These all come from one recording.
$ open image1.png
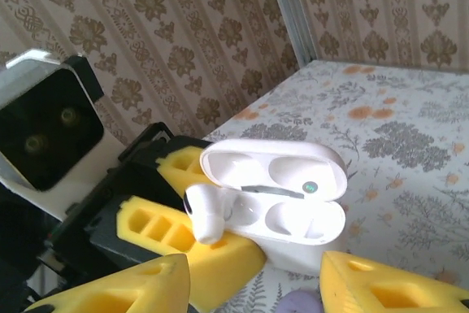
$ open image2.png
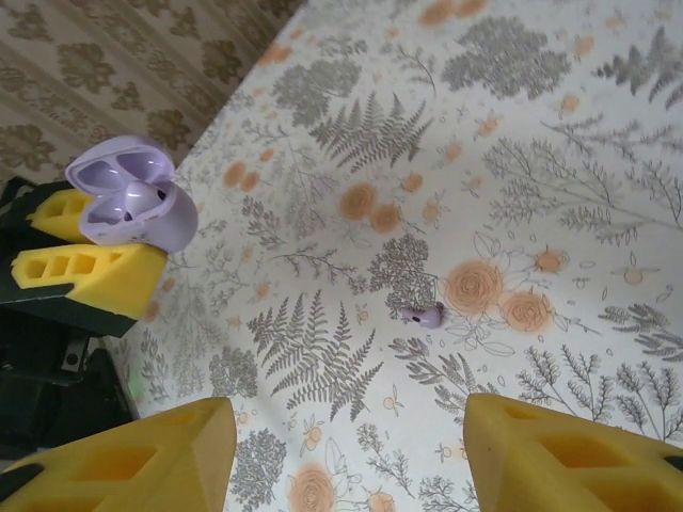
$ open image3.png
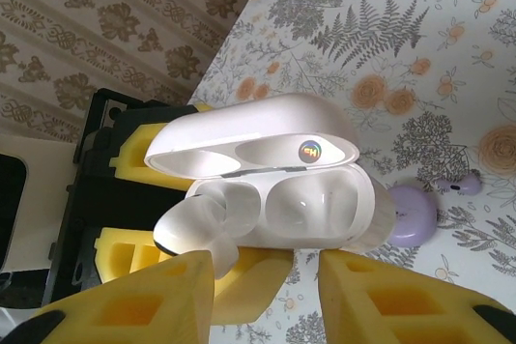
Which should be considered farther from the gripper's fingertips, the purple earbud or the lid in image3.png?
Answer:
the purple earbud
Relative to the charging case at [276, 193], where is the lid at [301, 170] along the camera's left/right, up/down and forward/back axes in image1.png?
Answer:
right: 1 cm, up: 1 cm and back: 1 cm
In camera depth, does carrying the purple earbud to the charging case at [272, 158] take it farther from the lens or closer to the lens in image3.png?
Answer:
closer
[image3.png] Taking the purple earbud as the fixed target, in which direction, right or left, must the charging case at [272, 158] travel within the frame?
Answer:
right
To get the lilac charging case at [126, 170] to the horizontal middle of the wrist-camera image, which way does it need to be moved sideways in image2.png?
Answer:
right
